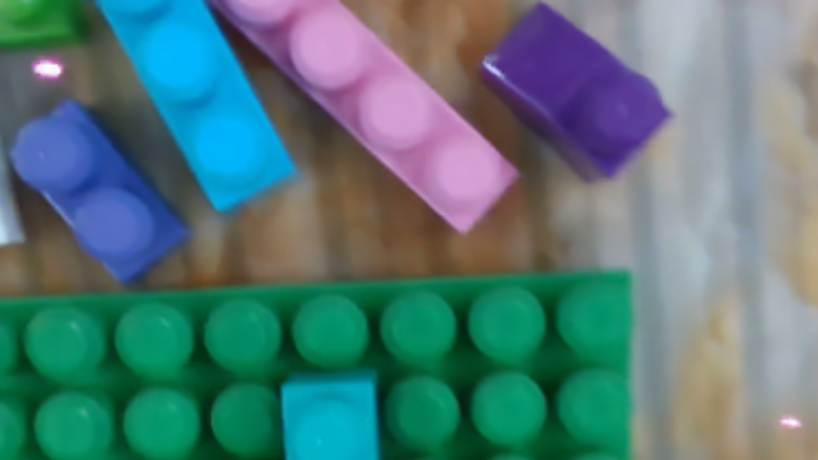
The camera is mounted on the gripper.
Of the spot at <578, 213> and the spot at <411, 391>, the spot at <411, 391> is higher.
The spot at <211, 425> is 37 mm above the table.
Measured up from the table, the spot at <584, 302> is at 45 mm.
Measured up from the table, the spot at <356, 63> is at 42 mm.
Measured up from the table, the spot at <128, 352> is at 41 mm.
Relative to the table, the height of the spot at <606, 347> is 42 mm.
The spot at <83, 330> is 42 mm above the table.
